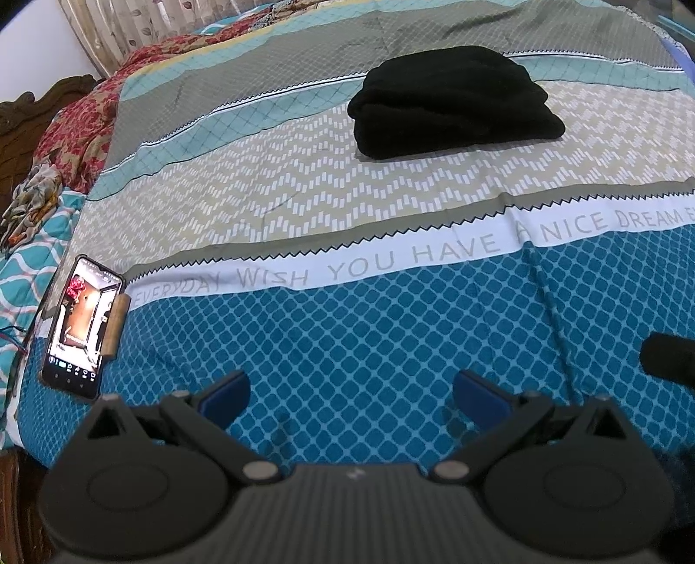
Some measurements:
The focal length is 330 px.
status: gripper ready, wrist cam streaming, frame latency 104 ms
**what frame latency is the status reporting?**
The reported frame latency is 104 ms.

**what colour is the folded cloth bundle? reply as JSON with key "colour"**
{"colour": "black"}

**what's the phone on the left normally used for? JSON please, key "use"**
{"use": "making calls, messaging and running apps"}

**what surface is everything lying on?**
a bed with a patterned bedsheet

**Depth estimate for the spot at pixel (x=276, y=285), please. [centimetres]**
24.7 centimetres

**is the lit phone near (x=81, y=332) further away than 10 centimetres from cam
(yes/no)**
Yes

